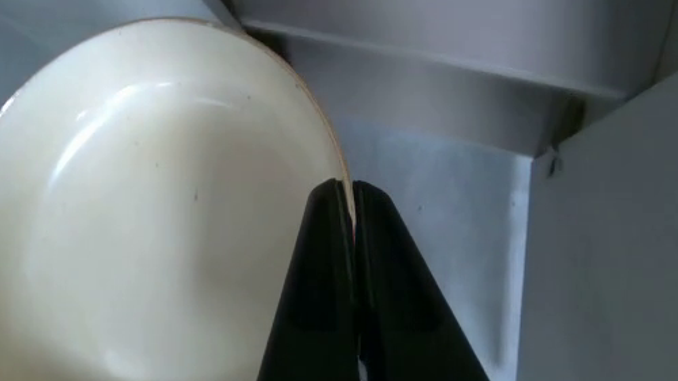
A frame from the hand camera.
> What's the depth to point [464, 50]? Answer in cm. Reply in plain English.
Measured from the camera, point [464, 50] is 44.6cm away.
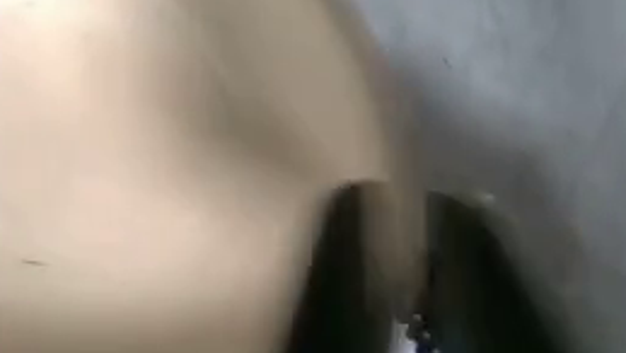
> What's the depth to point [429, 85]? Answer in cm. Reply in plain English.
Measured from the camera, point [429, 85] is 62.8cm away.
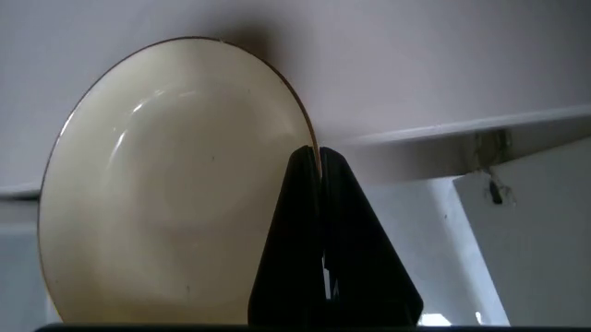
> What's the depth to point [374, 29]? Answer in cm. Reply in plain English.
Measured from the camera, point [374, 29] is 17.8cm away.
